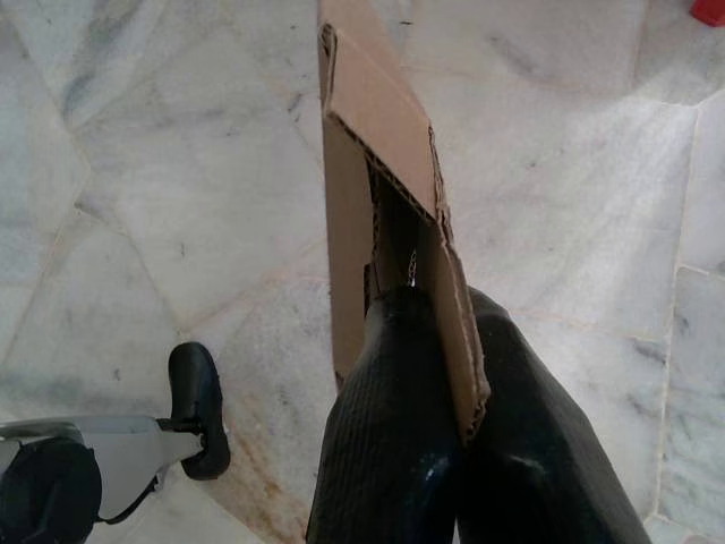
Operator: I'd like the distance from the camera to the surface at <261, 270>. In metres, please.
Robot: Approximately 0.712 m.
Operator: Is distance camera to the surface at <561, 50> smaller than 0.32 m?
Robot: Nope.
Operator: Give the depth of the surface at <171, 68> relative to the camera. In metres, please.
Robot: Approximately 0.748 m.
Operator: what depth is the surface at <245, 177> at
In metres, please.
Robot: Approximately 0.725 m.
